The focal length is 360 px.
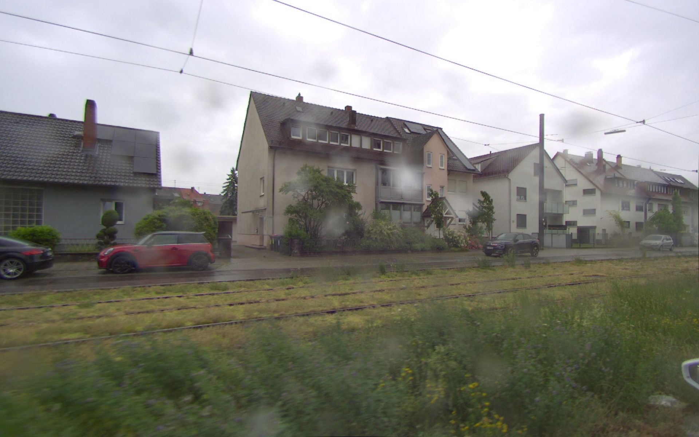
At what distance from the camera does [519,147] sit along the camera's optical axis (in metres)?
41.2

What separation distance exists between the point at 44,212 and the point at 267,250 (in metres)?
11.4

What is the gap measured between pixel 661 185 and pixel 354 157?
55.4 metres

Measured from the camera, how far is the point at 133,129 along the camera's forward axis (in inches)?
940

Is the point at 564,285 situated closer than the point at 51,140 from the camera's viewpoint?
Yes

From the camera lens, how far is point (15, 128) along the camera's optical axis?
1995 centimetres

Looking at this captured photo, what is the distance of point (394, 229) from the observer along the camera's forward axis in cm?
2417

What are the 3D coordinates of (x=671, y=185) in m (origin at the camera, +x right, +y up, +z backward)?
(51.36, 5.46, -57.65)

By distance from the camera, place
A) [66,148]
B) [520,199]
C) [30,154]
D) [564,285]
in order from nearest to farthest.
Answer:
[564,285] → [30,154] → [66,148] → [520,199]

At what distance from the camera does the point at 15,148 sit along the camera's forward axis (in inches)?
737

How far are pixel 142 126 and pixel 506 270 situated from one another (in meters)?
24.4

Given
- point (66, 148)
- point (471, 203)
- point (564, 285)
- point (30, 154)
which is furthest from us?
point (471, 203)

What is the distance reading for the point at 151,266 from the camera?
13.4 metres

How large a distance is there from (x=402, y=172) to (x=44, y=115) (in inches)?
1006

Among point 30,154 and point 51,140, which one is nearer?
point 30,154

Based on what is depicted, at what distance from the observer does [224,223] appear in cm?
4152

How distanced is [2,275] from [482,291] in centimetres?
1382

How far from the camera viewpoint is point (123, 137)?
22.7 m

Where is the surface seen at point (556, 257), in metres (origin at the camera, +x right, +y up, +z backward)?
(10.03, -1.70, -17.56)

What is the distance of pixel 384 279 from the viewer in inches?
416

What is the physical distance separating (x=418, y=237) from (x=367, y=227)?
433 centimetres

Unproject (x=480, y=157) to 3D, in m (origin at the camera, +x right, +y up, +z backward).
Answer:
(15.46, 7.41, -43.16)

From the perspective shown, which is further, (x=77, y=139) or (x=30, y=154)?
(x=77, y=139)
